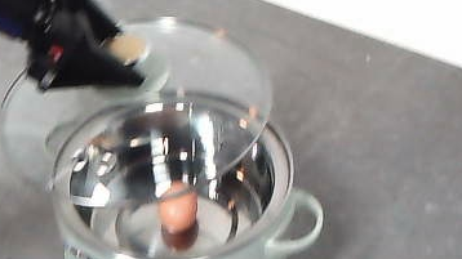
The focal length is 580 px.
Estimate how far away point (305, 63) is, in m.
0.86
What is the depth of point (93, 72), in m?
0.52
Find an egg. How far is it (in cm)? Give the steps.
Pixel: (180, 208)
Edge pixels: (178, 182), (178, 232)
Apparent size = 232 − 182 = 50 px
Physical size ≈ 5.2 cm
Depth = focal length × physical size / apparent size = 580 × 5.2 / 50 = 60.3 cm
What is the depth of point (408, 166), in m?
0.72
